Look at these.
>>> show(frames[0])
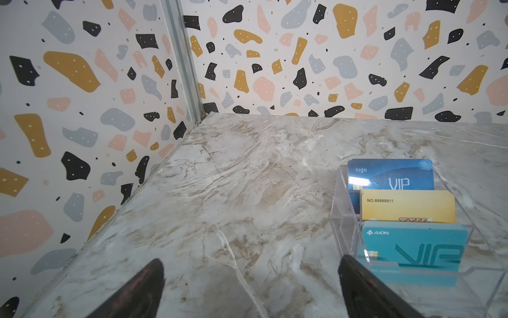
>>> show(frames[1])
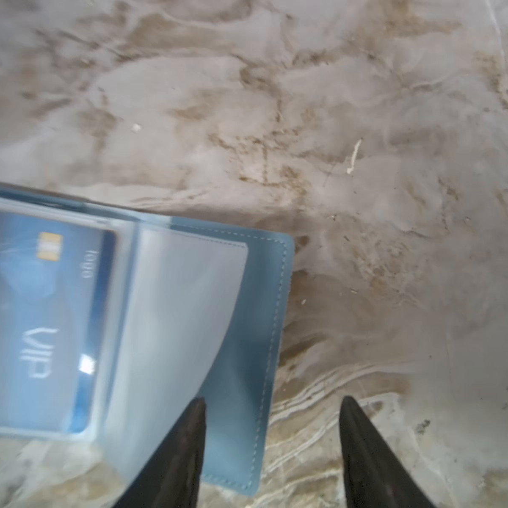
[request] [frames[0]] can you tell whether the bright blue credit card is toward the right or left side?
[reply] right
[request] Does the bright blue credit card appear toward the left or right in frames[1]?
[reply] left
